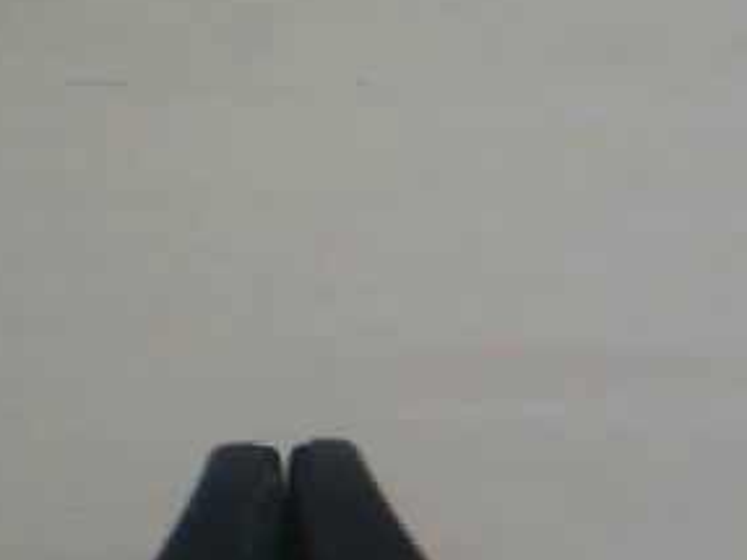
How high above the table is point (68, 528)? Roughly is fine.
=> 0 centimeters
